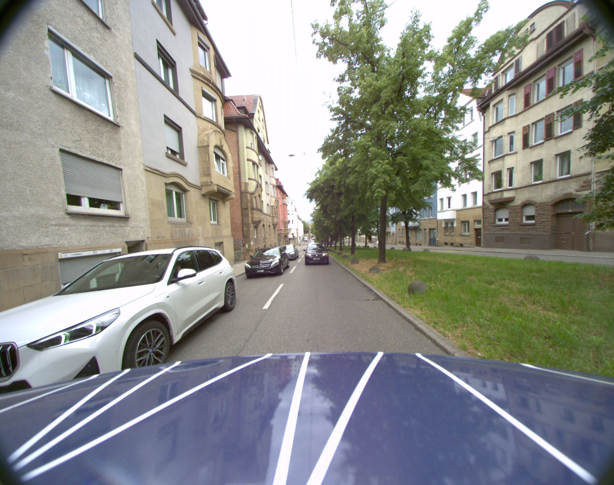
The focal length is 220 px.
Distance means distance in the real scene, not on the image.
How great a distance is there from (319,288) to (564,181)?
20.6 meters

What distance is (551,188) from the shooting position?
54.1 ft

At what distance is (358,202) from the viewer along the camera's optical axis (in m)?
14.0

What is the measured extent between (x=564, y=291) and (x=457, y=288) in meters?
1.91

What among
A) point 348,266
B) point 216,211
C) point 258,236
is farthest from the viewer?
point 258,236

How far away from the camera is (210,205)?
1473 centimetres

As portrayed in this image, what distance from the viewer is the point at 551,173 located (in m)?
16.4

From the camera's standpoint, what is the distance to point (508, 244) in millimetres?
20244

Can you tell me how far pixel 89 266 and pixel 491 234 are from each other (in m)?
29.9

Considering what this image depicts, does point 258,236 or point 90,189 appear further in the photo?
point 258,236

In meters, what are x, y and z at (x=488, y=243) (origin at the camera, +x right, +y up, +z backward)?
(18.84, 0.12, -22.50)

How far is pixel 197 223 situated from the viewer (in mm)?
12429

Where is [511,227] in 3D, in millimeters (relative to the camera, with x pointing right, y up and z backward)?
(18850, 1564, -19988)

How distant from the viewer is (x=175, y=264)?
367 centimetres

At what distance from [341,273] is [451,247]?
2470 centimetres

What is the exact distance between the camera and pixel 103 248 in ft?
22.3

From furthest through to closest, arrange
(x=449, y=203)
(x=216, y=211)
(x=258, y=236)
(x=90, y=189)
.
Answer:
(x=449, y=203) > (x=258, y=236) > (x=216, y=211) > (x=90, y=189)

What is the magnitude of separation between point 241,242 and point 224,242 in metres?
6.70

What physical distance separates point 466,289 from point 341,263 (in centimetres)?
948

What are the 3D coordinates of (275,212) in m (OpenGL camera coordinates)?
(-5.40, 5.44, -35.94)

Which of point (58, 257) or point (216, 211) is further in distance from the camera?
point (216, 211)

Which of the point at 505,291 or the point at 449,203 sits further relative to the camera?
the point at 449,203

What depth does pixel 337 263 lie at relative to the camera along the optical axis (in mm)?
15724
